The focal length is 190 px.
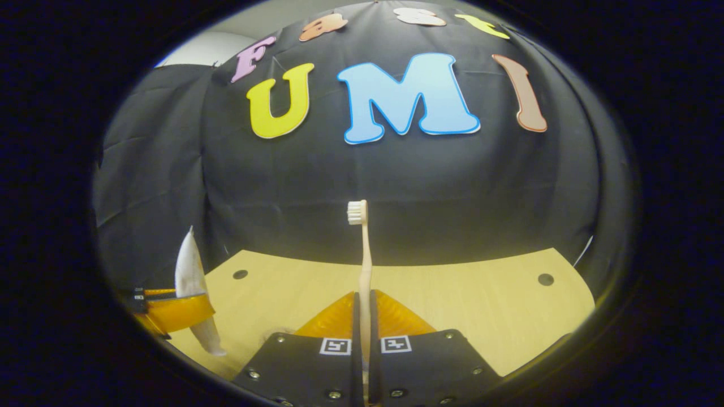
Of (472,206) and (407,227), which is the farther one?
(407,227)

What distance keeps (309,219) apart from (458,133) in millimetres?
521

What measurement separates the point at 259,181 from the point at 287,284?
432 mm

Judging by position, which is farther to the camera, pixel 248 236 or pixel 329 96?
pixel 248 236

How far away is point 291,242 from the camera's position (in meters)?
0.627

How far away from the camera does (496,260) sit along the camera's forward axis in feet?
1.296

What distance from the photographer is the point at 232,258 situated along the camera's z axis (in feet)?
1.741

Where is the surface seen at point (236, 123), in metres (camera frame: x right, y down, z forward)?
(-0.547, -0.416, 0.562)

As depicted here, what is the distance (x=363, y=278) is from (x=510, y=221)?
1.568ft

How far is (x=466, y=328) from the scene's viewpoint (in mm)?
224

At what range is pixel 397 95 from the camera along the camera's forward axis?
0.388 metres

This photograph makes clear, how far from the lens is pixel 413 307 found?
31.5 cm

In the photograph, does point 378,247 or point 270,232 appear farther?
point 270,232

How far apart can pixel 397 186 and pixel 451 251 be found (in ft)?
0.849

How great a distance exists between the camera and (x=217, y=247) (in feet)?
2.074

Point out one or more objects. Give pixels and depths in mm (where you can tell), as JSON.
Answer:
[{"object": "toothpaste tube", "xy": [189, 277]}, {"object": "table", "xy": [481, 294], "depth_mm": 300}, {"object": "toothbrush", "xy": [366, 254]}]

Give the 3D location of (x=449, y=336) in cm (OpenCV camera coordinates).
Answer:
(4.3, 7.3, 6.1)

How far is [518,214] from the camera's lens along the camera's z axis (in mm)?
373
